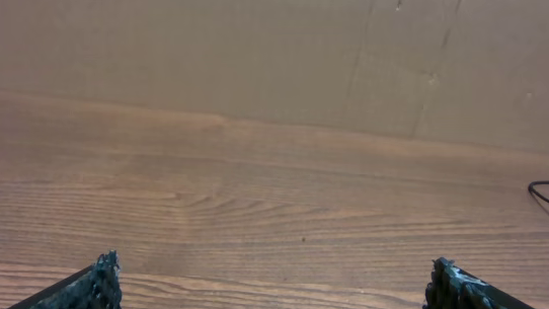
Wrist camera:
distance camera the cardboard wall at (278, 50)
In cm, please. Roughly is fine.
57
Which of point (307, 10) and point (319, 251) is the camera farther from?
point (307, 10)
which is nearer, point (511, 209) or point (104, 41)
point (511, 209)
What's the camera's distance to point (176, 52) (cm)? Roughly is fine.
57
